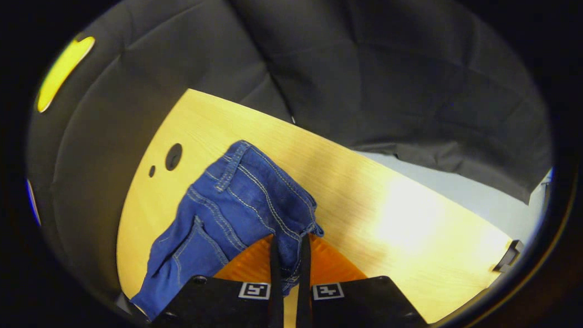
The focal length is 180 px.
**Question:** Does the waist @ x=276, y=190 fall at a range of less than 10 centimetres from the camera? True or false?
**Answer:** false

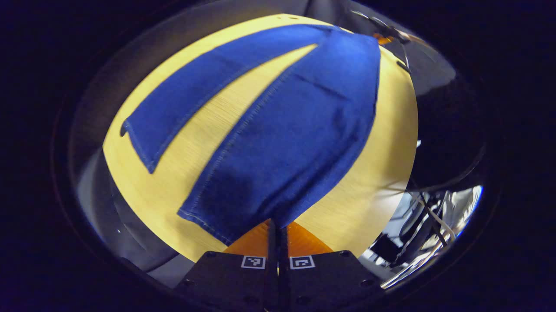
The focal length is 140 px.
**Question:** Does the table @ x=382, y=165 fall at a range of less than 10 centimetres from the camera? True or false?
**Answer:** false

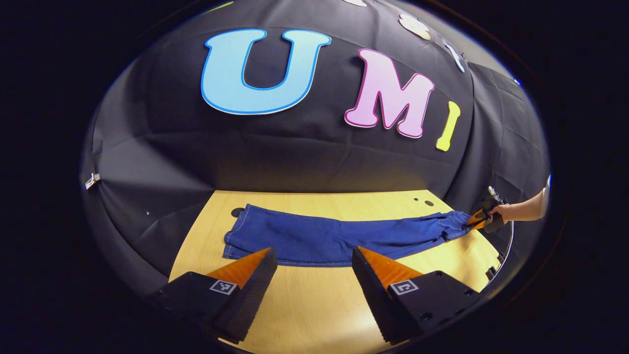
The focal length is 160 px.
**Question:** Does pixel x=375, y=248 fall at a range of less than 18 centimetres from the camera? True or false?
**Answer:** false

